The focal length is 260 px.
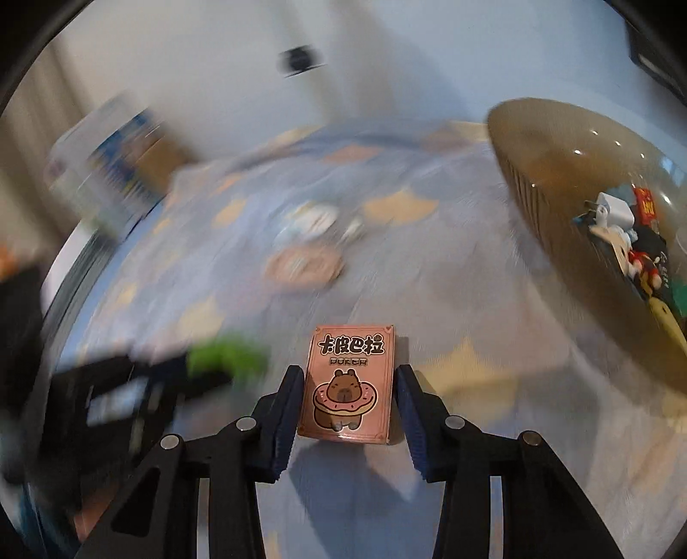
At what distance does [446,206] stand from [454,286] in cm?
7.8

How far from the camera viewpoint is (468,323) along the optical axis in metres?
0.133

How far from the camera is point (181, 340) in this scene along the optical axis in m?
0.186

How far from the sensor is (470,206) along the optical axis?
0.593 feet

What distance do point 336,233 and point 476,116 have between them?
25.6cm

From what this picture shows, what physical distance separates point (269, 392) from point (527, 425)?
13.9 cm

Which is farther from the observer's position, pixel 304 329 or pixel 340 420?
pixel 304 329

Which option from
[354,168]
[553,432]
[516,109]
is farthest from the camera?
[354,168]

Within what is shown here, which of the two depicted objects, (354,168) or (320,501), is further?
(354,168)

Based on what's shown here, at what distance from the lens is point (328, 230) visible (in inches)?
7.30

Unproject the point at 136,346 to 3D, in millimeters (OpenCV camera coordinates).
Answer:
(-208, 45, 200)

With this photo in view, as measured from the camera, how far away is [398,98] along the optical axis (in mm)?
262

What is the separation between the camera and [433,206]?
191mm

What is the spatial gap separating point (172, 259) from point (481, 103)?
424 mm

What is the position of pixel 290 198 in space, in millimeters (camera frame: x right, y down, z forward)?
(-51, -95, 228)

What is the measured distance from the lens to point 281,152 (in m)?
0.272

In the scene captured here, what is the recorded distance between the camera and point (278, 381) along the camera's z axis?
0.145 metres

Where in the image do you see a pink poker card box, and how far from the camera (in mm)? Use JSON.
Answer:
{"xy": [350, 382], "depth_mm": 111}
